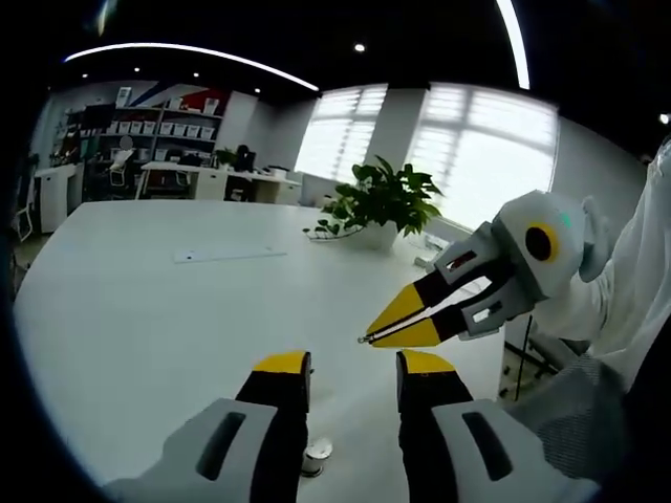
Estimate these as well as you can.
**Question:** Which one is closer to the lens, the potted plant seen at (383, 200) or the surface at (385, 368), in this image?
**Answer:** the surface at (385, 368)

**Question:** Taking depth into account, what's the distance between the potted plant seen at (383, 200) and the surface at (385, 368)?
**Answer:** about 639 mm

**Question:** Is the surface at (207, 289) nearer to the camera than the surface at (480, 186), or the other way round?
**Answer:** the surface at (207, 289)

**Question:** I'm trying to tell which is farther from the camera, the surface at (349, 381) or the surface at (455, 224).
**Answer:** the surface at (455, 224)

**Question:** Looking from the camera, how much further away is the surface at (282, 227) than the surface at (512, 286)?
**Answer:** about 642 mm

